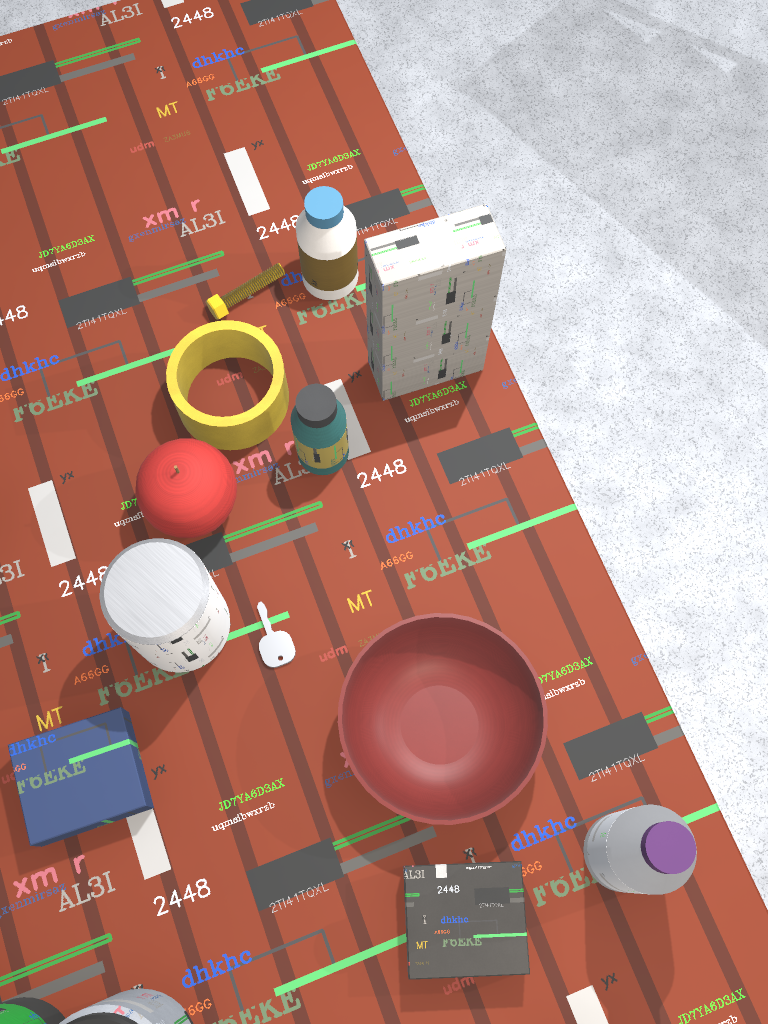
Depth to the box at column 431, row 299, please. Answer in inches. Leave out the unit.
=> 29.3
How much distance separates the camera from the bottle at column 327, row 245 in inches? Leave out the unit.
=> 32.8
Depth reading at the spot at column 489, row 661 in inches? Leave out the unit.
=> 30.9
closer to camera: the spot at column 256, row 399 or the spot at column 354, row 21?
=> spot at column 256, row 399
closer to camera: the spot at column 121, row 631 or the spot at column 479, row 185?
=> spot at column 121, row 631
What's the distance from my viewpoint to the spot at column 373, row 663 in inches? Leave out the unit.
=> 30.5
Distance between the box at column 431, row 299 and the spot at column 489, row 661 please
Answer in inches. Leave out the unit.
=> 10.5
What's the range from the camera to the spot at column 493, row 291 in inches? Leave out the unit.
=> 30.0
